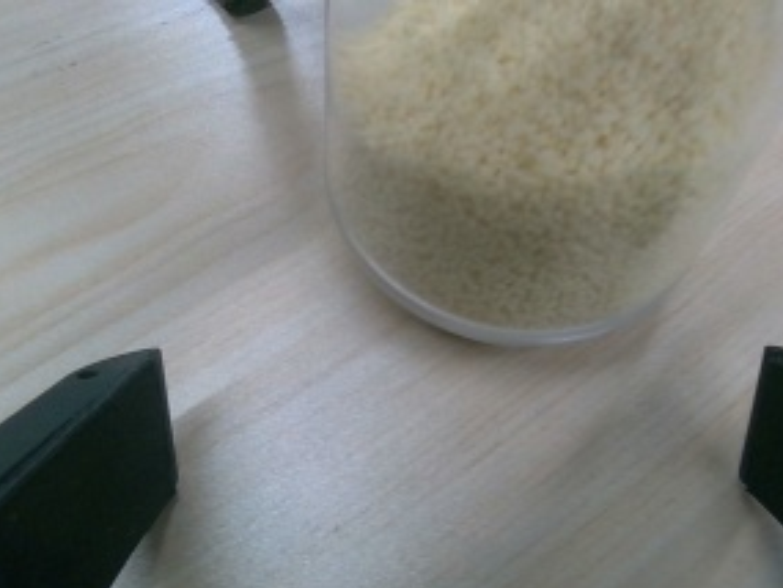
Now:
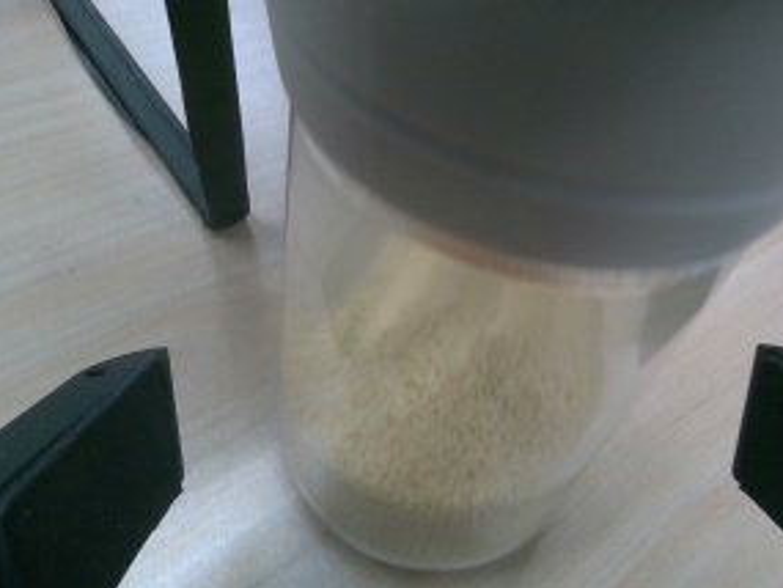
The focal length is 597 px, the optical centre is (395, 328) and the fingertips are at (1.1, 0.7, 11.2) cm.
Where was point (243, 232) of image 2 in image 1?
[270, 17]
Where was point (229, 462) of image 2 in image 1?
[269, 254]
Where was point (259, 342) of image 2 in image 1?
[298, 126]
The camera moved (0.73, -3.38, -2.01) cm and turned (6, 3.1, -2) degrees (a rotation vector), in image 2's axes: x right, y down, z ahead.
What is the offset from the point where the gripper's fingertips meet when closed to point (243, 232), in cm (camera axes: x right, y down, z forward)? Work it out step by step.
In image 1: (270, 17)
Lens distortion: small
With the camera's turn undone = (270, 17) rotated by (-6, -3.1, 2) degrees = (252, 85)
Parallax in y = 85 - 232 = -147 px
Pixels from centre = 85 - 328 = -243 px
Depth = (focal length * move down - pixels from centre * move ahead) / parallax = (597 * (-3.38) - (-243) * (-2.01)) / (-147) = (-2017.86 - 488.43) / (-147) = -2506.29 / (-147) = 17.0 cm
Right of the camera = (x - centre x) * depth / focal length = (243 - 395) * 17.0 / 597 = -4.3 cm
Down from the camera = (y - centre y) * depth / focal length = (232 - 328) * 17.0 / 597 = -2.7 cm
Offset = (right, down, depth) - fingertips = (-4.3, -2.7, 17.0) - (1.1, 0.7, 11.2) = (-5.4, -3.4, 5.8) cm
Between the fingers? no
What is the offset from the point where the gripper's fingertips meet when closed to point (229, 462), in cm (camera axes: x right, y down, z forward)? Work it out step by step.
In image 1: (269, 254)
Lens distortion: small
With the camera's turn undone = (269, 254) rotated by (-6, -3.1, 2) degrees = (238, 311)
Parallax in y = 311 - 462 = -151 px
Pixels from centre = 311 - 328 = -17 px
Depth = (focal length * move down - pixels from centre * move ahead) / parallax = (597 * (-3.38) - (-17) * (-2.01)) / (-151) = (-2017.86 - 34.17) / (-151) = -2052.03 / (-151) = 13.6 cm
Right of the camera = (x - centre x) * depth / focal length = (229 - 395) * 13.6 / 597 = -3.8 cm
Down from the camera = (y - centre y) * depth / focal length = (462 - 328) * 13.6 / 597 = 3.1 cm
Offset = (right, down, depth) - fingertips = (-3.8, 3.1, 13.6) - (1.1, 0.7, 11.2) = (-4.9, 2.4, 2.4) cm
Between the fingers? no
